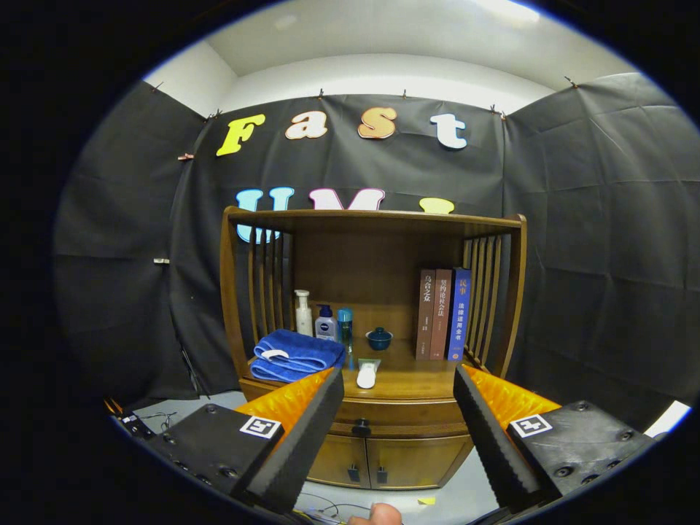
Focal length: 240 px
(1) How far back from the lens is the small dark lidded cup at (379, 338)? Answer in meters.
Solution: 0.611 m
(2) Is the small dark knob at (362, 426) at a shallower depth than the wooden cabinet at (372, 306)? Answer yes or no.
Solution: Yes
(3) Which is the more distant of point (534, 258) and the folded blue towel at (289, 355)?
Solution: Point (534, 258)
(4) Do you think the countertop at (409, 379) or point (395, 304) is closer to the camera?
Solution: The countertop at (409, 379)
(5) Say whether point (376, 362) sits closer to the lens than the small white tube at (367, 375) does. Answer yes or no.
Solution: No
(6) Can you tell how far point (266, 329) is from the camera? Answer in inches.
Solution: 22.3 in
